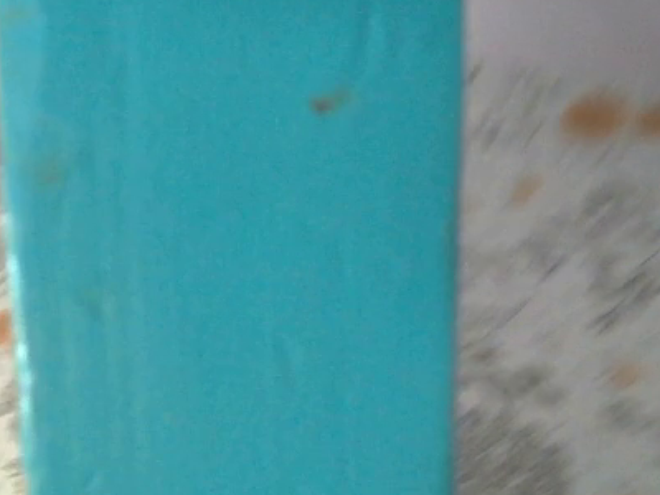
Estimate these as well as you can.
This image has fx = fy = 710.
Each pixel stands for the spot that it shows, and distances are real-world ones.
Query: What is the Euclidean distance between pixel (x=512, y=439) and pixel (x=258, y=263)? A rough figure will do. Tell me briefly.
Result: My estimate is 38 cm.
Query: please estimate depth for pixel (x=319, y=66)
A rough figure will do. Tell me briefly.
Result: The depth is 5 cm.
Query: Hey, which is nearer the camera, pixel (x=553, y=467) or pixel (x=342, y=220)? Tell me briefly.
Result: Going with pixel (x=342, y=220).
Query: How far from the camera would you say pixel (x=626, y=179) is? A rough figure will do. Tell me briefly.
Result: About 47 cm from the camera.
Query: Not the pixel distance, the real one: how far is pixel (x=342, y=220) from pixel (x=522, y=147)? A rough figure will do. Tell me briefly.
Result: My estimate is 48 cm.
